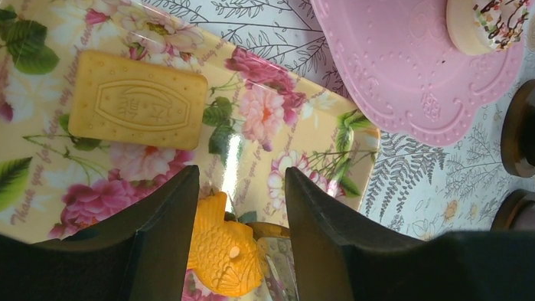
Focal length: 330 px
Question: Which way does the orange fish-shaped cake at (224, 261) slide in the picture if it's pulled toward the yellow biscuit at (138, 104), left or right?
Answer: Left

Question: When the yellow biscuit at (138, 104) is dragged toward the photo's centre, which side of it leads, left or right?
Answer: Right

